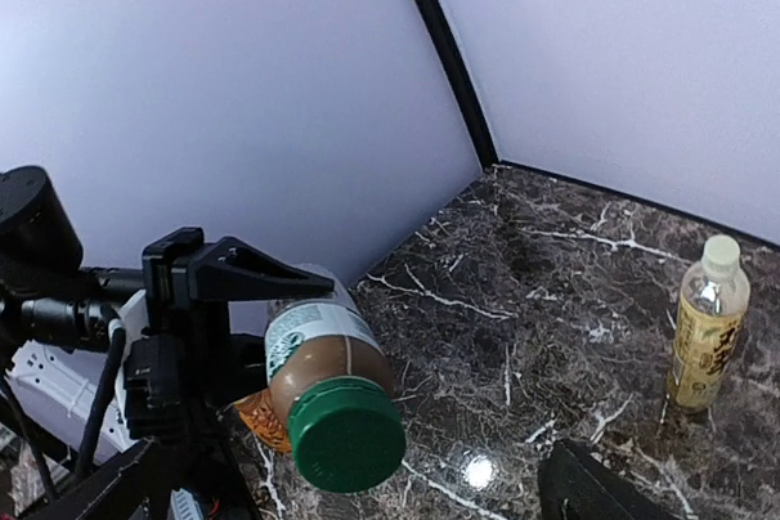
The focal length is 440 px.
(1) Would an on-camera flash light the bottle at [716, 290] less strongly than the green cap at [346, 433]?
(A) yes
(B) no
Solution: A
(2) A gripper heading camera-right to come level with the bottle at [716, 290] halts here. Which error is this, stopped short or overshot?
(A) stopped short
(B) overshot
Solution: A
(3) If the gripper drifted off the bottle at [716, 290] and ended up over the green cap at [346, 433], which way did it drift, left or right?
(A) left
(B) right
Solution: A
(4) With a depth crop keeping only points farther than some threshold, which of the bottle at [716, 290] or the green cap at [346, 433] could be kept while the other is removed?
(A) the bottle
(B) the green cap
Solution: A
